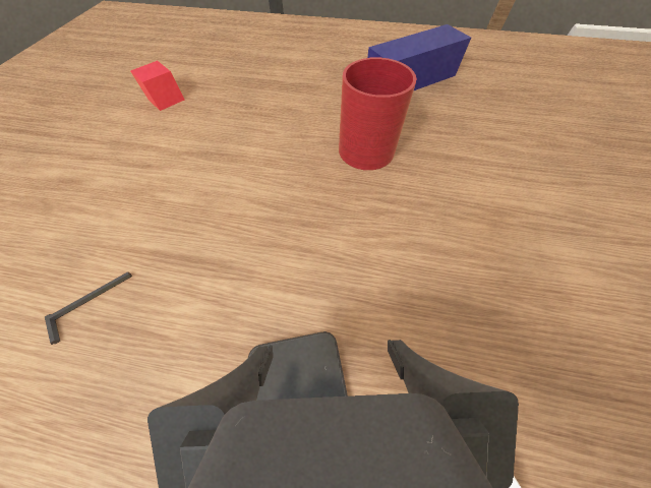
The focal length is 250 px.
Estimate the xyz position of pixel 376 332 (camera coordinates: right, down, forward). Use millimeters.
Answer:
(42, 73, 202)

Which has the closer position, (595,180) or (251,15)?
(595,180)

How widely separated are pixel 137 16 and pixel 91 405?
0.699 metres

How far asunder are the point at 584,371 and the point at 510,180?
195mm

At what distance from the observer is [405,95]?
0.222 m

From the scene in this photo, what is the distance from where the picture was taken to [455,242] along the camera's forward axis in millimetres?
244

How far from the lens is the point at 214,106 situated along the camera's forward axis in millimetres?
354

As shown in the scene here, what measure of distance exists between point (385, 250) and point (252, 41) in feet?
1.550

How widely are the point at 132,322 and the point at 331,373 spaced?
170 millimetres

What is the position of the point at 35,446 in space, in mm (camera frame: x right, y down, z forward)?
(-197, 137, 167)

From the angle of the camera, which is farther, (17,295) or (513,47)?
(513,47)

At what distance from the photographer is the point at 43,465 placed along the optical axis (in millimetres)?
162

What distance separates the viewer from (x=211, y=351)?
0.196 metres

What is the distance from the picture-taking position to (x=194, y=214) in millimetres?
262

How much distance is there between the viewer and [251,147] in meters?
0.311

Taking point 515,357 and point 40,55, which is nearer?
point 515,357

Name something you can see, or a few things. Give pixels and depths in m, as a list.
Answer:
- mug [373, 114]: 0.231 m
- hex key [77, 303]: 0.210 m
- block [426, 53]: 0.330 m
- cube [158, 84]: 0.329 m

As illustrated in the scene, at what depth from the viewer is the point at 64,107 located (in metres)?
0.354
